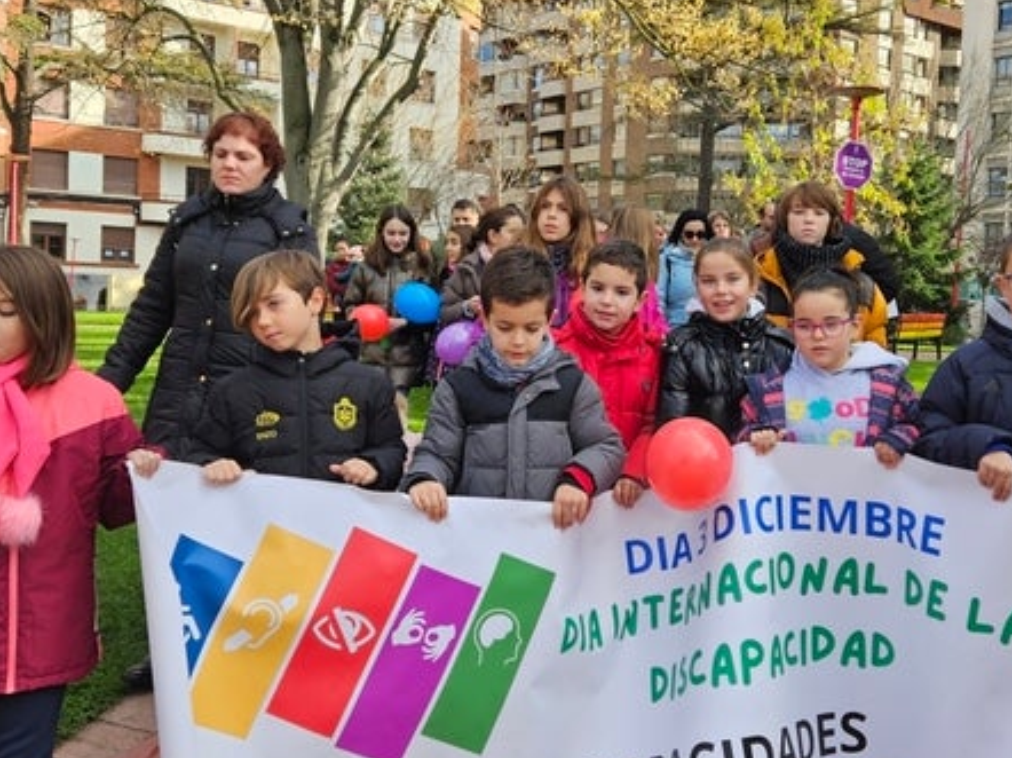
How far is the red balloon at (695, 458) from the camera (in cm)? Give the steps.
Edge pixels: (688, 417), (688, 511)
Actual size ≈ 24.1 cm
Size in the image = 511 − 417 = 94 px
Focal length ≈ 1120 px
Distance = focal length × actual size / size in the image = 1120 × 24.1 / 94 = 287.1 cm
